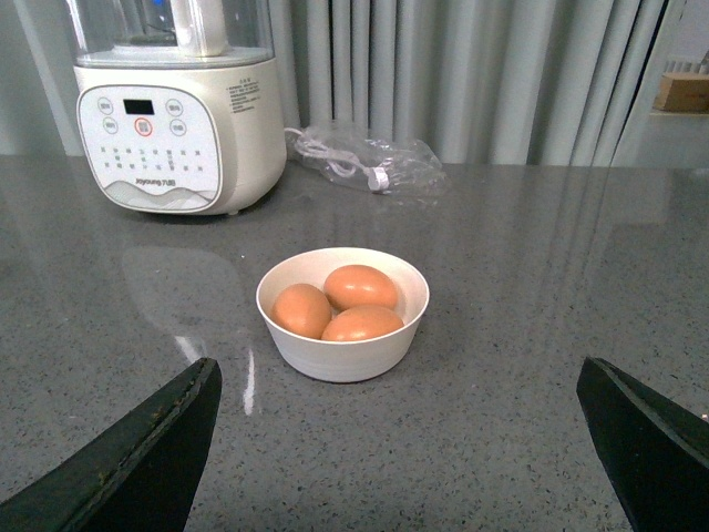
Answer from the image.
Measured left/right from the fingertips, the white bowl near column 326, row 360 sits 0.027 m left.
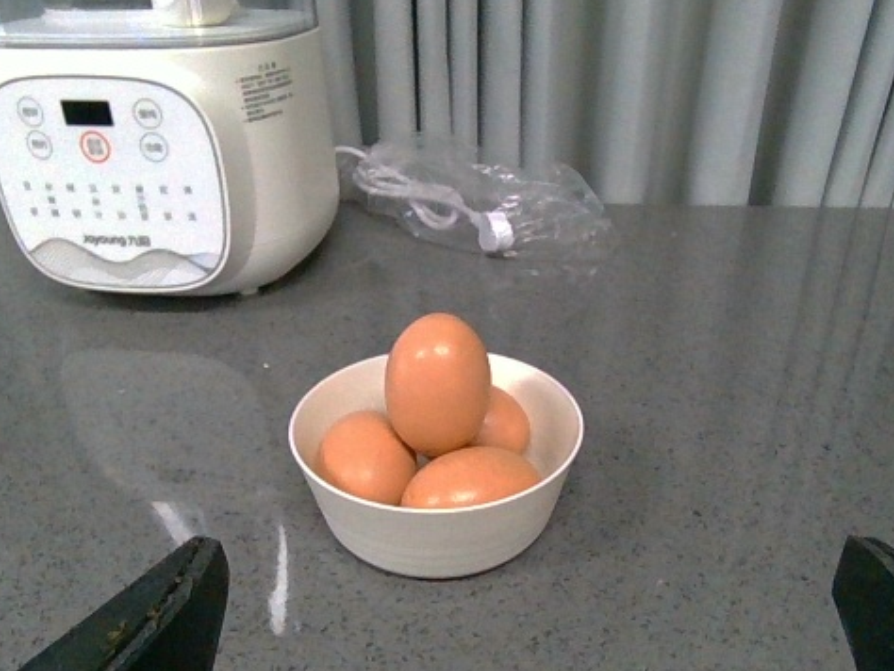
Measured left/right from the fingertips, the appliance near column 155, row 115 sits 0.182 m left.
